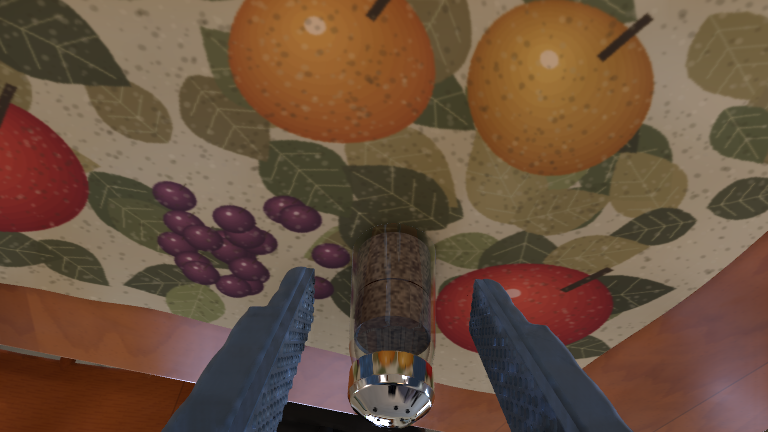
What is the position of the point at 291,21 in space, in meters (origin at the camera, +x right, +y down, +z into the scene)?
(-0.033, -0.068, 0.169)

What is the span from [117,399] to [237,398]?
422 mm

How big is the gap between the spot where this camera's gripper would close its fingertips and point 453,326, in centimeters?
9.0

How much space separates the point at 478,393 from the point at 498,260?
0.138m

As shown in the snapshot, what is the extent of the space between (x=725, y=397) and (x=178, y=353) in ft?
1.221

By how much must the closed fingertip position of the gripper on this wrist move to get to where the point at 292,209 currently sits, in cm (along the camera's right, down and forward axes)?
(-4.7, -3.9, 2.2)

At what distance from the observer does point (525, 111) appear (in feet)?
0.617

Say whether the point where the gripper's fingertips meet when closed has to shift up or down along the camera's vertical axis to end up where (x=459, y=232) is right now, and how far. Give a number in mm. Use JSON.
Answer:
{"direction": "up", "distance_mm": 28}

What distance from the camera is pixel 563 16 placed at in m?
0.164

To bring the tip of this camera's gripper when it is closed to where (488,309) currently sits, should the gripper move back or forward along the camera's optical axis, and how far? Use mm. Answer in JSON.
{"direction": "back", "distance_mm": 31}

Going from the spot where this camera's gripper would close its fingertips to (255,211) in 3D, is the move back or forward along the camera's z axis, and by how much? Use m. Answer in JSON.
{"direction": "forward", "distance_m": 0.023}

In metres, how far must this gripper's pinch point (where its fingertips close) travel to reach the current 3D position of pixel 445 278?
0.058

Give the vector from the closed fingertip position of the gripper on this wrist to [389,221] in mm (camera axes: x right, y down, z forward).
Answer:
(-1, -33, 25)

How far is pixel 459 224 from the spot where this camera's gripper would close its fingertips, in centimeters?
5.2

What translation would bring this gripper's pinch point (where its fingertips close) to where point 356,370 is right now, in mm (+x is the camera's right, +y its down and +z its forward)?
(-14, 23, -23)

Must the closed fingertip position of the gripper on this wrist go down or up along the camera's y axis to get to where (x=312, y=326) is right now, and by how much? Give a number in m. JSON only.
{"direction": "down", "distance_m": 0.030}

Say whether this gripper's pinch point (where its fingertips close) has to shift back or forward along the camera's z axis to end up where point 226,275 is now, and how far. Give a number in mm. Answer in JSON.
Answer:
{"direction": "forward", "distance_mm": 53}

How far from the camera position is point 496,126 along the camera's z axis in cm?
19.3

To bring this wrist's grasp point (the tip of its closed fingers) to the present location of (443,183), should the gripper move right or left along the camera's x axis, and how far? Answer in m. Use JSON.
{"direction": "right", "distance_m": 0.023}

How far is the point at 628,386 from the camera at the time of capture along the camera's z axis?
1.065 ft
